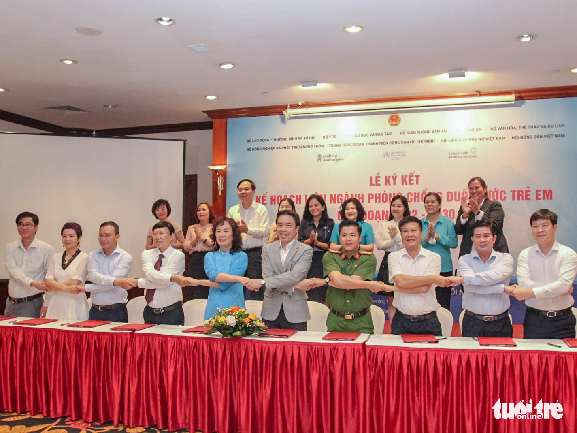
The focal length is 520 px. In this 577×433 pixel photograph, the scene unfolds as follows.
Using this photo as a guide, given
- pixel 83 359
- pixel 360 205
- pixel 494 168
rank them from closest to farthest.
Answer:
pixel 83 359, pixel 360 205, pixel 494 168

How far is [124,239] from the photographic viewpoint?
690cm

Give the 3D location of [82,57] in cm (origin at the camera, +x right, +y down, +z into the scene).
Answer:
(-199, -153, 498)

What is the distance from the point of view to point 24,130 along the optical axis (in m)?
7.81

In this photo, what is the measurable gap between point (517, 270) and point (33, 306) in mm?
4285

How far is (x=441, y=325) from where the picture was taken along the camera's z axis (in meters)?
3.83

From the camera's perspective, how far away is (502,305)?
11.3 ft

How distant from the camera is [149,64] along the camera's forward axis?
17.0ft

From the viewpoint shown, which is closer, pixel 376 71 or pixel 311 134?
pixel 376 71

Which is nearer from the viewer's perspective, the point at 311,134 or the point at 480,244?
the point at 480,244

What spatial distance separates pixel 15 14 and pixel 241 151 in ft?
11.4

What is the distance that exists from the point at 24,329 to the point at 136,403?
1025 millimetres

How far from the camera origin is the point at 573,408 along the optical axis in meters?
2.70

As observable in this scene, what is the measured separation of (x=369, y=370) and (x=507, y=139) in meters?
4.31

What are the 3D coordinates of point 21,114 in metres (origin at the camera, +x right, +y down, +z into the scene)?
(-3.92, -1.49, 7.56)

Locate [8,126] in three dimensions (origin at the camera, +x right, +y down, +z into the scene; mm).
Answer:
(-4093, -1319, 7531)

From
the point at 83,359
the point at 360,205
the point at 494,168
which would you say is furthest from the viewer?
the point at 494,168

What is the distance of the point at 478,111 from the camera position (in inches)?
248

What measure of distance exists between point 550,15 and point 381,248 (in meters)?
2.47

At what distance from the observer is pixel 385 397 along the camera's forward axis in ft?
9.60

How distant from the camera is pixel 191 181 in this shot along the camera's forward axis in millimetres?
8195

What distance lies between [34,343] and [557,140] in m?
5.82
